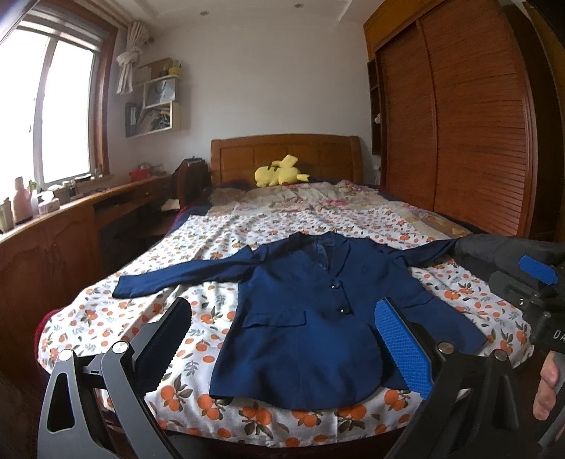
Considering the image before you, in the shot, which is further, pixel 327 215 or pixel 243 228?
pixel 327 215

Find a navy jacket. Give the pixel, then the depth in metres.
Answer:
(307, 316), 0.440 metres

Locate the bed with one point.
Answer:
[110, 339]

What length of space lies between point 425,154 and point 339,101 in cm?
121.4

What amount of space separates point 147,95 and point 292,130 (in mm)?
1568

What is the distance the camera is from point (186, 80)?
1.858m

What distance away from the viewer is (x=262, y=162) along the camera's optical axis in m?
2.098

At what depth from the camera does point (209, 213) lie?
4.632 ft

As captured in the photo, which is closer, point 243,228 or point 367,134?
point 243,228

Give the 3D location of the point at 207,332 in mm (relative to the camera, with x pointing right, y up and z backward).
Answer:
(-156, -212, -416)

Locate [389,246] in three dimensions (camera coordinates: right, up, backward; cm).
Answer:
(39.7, -6.0, -77.4)

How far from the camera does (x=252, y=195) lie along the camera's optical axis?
5.923 ft

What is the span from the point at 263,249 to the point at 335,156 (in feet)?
5.468

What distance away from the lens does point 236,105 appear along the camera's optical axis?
2007 millimetres

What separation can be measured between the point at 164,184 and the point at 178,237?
3.836 feet

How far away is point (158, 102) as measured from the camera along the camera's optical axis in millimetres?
1738

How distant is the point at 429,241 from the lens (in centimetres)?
75.7

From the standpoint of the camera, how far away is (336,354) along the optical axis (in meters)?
0.326

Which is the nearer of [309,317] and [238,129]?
[309,317]
